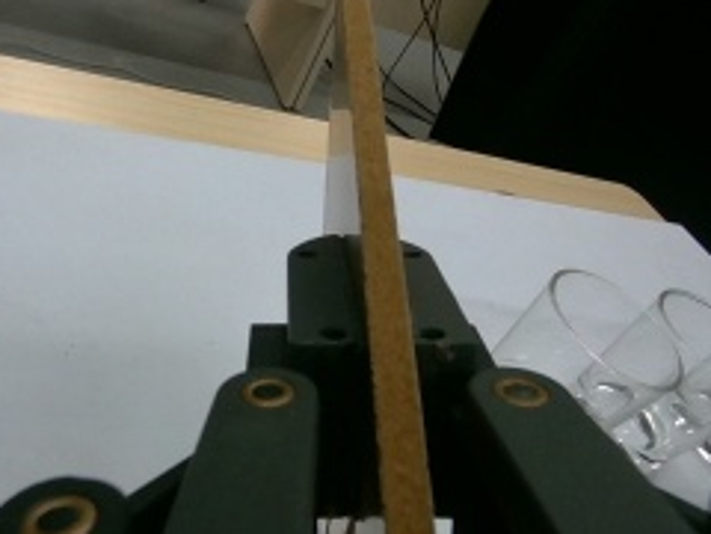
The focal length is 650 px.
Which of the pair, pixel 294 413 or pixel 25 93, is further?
pixel 25 93

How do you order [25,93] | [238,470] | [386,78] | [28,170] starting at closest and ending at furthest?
[238,470] → [28,170] → [25,93] → [386,78]

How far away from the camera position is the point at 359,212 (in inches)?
3.32

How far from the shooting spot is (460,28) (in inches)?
74.89

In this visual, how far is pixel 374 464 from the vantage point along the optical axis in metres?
0.070

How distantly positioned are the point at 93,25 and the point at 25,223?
1.730 meters

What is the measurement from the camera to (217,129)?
48.3 centimetres

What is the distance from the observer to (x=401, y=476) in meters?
0.065

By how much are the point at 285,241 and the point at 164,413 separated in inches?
5.87

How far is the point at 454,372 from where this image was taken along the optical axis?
0.081 m

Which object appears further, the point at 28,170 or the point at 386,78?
the point at 386,78

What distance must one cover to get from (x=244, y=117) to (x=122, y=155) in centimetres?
15.2

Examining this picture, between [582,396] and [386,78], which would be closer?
[582,396]

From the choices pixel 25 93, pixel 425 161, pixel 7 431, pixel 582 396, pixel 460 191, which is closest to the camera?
pixel 7 431

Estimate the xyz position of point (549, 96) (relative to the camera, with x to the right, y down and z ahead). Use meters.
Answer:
(0.479, -0.424, 1.625)

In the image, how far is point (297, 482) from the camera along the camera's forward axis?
0.191 feet

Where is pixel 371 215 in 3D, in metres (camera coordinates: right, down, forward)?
(0.002, -0.007, 0.084)

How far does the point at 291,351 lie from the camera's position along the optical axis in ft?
0.263

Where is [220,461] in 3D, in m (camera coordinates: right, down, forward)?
(-0.013, 0.018, 0.060)

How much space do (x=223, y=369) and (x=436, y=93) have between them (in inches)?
92.77

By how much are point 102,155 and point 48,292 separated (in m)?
0.116

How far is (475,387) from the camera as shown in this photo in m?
0.073

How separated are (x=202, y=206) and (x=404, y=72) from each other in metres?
2.263
